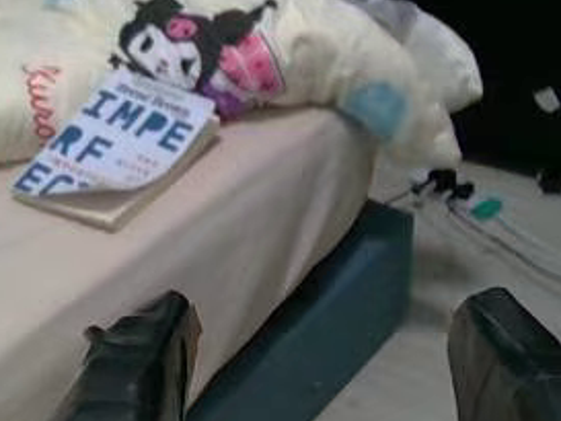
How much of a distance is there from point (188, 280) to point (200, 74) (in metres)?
0.238

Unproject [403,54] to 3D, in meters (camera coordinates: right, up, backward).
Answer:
(0.138, 0.176, -0.949)

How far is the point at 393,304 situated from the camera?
117.7 cm

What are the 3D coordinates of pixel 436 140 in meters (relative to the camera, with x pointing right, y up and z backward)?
(0.179, 0.080, -0.970)

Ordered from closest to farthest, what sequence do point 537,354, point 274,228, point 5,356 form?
1. point 537,354
2. point 5,356
3. point 274,228

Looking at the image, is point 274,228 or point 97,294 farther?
point 274,228

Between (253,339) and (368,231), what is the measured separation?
0.778ft

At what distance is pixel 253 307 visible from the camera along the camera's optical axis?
0.878 metres

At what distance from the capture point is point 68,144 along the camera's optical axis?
33.72 inches

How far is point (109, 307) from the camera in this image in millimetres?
733

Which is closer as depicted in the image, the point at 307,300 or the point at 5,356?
the point at 5,356

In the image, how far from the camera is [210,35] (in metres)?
0.914

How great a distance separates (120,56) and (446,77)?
376 millimetres

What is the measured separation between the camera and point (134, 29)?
939 millimetres

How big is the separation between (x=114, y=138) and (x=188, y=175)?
0.289 feet

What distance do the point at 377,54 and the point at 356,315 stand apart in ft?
1.146

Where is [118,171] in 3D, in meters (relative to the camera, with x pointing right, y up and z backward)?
(-0.163, 0.039, -0.828)

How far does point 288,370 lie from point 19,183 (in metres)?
0.384

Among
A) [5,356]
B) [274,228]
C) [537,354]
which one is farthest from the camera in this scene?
[274,228]

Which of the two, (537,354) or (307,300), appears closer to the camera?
(537,354)

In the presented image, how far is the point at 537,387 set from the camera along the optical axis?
3.14 inches

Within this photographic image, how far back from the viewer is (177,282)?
0.787m

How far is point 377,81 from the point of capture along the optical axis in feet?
3.062
